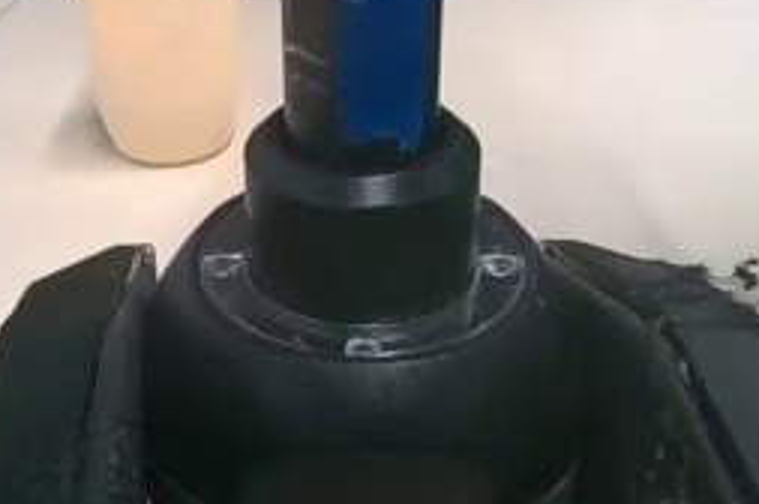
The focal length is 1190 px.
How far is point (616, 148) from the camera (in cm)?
44.8
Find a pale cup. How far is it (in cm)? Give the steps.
Location: (166, 28)
Edges: (87, 42), (237, 30)
Size in the image = √((237 − 87)² + (42 − 30)²) = 150 px
True size ≈ 5.6 cm
Distance = focal length × true size / size in the image = 1190 × 5.6 / 150 = 44.4 cm
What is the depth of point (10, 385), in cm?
7.2
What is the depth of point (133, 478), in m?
0.080
